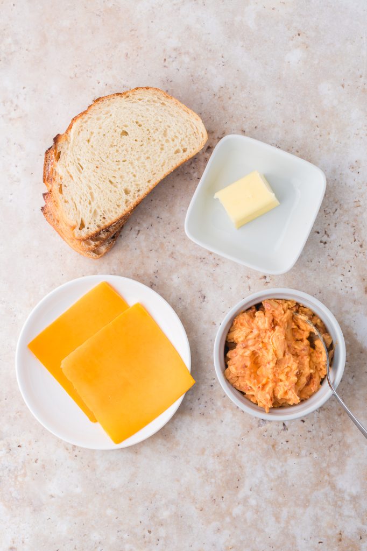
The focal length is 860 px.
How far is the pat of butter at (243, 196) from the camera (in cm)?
73.8
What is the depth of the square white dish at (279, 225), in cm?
75.6
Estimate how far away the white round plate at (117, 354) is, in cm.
75.9
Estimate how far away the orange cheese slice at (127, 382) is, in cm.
75.1
